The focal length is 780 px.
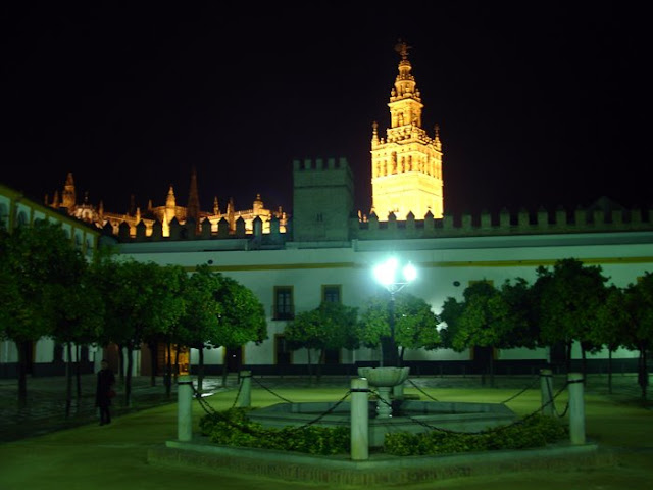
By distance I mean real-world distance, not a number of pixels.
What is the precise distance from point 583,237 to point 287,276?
14989 mm

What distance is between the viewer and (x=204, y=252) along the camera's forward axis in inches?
1565

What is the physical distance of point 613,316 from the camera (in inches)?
882

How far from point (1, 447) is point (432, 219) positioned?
3054 centimetres

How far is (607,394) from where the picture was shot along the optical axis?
2338cm

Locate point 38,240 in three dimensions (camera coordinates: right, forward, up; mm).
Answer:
(-6760, 18328, 108)

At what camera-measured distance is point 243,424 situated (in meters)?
11.3

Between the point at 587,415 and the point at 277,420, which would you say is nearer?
the point at 277,420

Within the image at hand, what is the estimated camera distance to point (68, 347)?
1781 centimetres

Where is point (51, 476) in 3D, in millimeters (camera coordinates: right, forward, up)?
(-3373, 9586, -2835)

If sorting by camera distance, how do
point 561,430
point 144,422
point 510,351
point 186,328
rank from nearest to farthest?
point 561,430 < point 144,422 < point 186,328 < point 510,351

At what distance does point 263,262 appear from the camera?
1551 inches

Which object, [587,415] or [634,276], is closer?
[587,415]

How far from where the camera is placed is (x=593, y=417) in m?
16.4

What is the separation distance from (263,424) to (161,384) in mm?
20685

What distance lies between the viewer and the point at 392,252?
126 ft

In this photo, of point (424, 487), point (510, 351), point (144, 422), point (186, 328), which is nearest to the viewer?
point (424, 487)

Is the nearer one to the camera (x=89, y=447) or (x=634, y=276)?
(x=89, y=447)

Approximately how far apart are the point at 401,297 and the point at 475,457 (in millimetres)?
23369

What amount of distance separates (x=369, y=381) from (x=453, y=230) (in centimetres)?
2844

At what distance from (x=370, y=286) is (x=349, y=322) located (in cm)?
470

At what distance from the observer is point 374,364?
3731cm

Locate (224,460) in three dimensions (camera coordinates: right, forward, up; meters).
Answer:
(-1.29, 9.94, -2.74)
